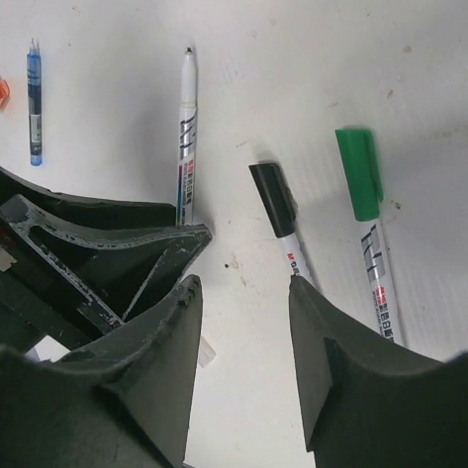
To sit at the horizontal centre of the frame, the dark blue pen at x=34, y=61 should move right.
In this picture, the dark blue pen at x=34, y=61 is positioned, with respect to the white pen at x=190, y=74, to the left.
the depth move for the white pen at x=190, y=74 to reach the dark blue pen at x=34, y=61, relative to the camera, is farther
